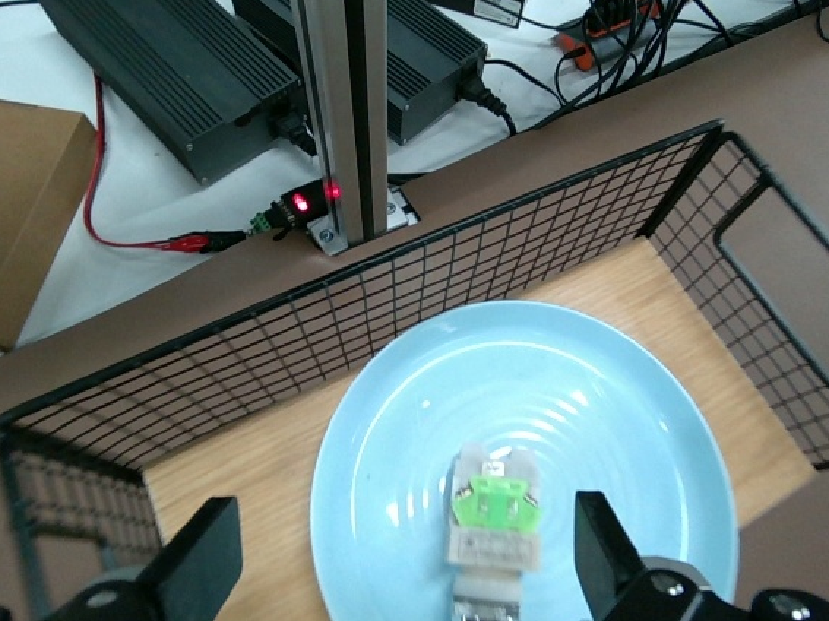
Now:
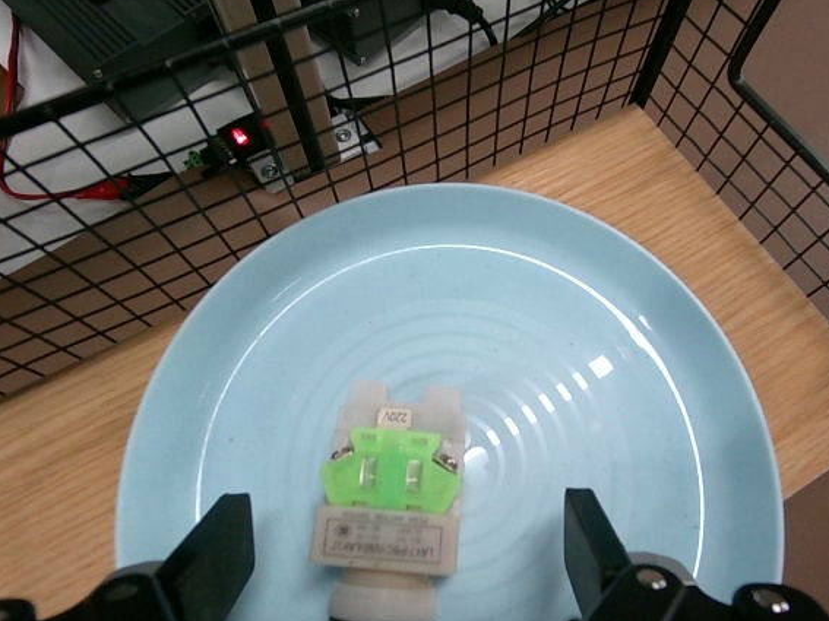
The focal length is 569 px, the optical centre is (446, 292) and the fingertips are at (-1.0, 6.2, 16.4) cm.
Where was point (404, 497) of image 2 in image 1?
[507, 522]
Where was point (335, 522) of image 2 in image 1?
[464, 537]
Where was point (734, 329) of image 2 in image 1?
[708, 410]
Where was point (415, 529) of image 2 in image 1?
[515, 542]
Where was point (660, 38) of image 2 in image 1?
[665, 201]
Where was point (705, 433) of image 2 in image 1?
[688, 483]
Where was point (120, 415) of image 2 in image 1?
[285, 456]
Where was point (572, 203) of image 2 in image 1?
[600, 315]
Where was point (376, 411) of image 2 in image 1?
[480, 463]
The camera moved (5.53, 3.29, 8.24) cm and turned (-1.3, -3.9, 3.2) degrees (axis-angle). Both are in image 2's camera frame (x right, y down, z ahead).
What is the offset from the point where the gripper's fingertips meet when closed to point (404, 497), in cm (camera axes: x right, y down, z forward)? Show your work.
Same point in image 1: (507, 522)
Lens distortion: small
With the camera's turn undone = (507, 522) rotated by (1.3, 3.9, -3.2) degrees = (558, 505)
Parallax in x = 558 - 404 = 154 px
Pixels from centre = 558 - 446 = 112 px
Depth = (focal length * move right - pixels from centre * move ahead) / parallax = (569 * 5.53 - 112 * 8.24) / 154 = (3146.57 - 922.88) / 154 = 2223.69 / 154 = 14.4 cm
Right of the camera = (x - centre x) * depth / focal length = (404 - 446) * 14.4 / 569 = -1.1 cm
Down from the camera = (y - centre y) * depth / focal length = (497 - 292) * 14.4 / 569 = 5.2 cm
From the fingertips = (right, down, depth) - fingertips = (-1.1, 5.2, 14.4) - (-1.0, 6.2, 16.4) = (-0.1, -1.0, -2.0) cm
Would the fingertips close on that exact spot? maybe
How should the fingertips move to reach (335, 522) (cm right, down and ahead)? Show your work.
Same point in image 1: (464, 537)
Lens distortion: small
With the camera's turn undone = (464, 537) rotated by (1.3, 3.9, -3.2) degrees = (516, 521)
Parallax in x = 516 - 335 = 181 px
Pixels from centre = 516 - 446 = 70 px
Depth = (focal length * move right - pixels from centre * move ahead) / parallax = (569 * 5.53 - 70 * 8.24) / 181 = (3146.57 - 576.8) / 181 = 2569.77 / 181 = 14.2 cm
Right of the camera = (x - centre x) * depth / focal length = (335 - 446) * 14.2 / 569 = -2.8 cm
Down from the camera = (y - centre y) * depth / focal length = (522 - 292) * 14.2 / 569 = 5.7 cm
From the fingertips = (right, down, depth) - fingertips = (-2.8, 5.7, 14.2) - (-1.0, 6.2, 16.4) = (-1.8, -0.5, -2.2) cm
Would the fingertips close on that exact spot? yes
